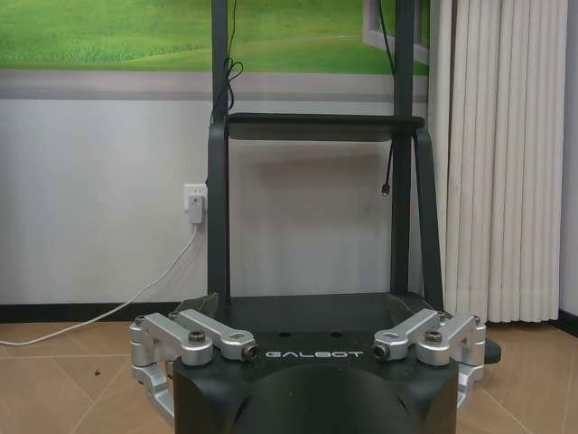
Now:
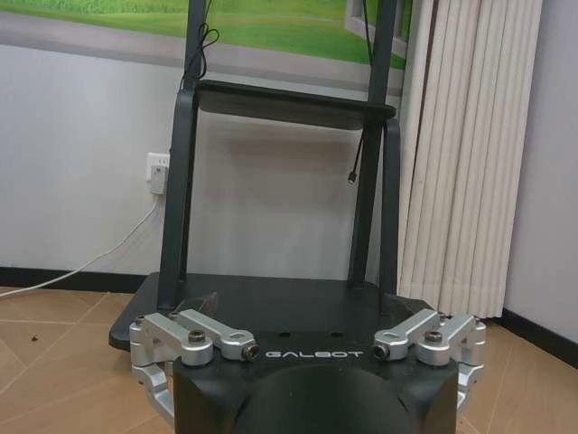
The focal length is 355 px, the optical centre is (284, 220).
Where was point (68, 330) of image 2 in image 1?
[126, 362]
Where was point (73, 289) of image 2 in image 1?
[127, 321]
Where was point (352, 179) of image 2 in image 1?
[385, 191]
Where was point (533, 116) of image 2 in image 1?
[571, 107]
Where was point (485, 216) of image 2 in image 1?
[529, 216]
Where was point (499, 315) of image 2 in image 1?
[556, 317]
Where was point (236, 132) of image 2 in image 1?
[266, 156]
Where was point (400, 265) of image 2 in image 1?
[443, 274]
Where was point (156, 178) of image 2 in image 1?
[194, 208]
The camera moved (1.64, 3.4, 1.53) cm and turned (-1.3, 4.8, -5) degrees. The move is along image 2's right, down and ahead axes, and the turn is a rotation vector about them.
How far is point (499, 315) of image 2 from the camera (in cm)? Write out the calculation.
Same point in image 1: (556, 317)
Lens distortion: small
Corrected for the turn = (556, 317) rotated by (1.3, -4.8, 5) degrees = (502, 324)
Parallax in y = 324 − 315 = 9 px, too small to triangulate
Depth ≈ 109.9 cm
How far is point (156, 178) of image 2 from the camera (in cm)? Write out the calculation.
Same point in image 1: (194, 208)
Lens distortion: small
Corrected for the turn = (194, 208) rotated by (1.3, -4.8, 5) degrees = (163, 190)
Parallax in y = 190 − 178 = 12 px
Pixels from centre = 190 − 220 = -30 px
Depth = (focal length × move down − pixels from centre × move ahead) ÷ parallax = (355 × 3.4 − (-30) × 1.53) ÷ 12 = (1207 − (-45.9)) ÷ 12 = 1252.9 ÷ 12 = 104.4 cm
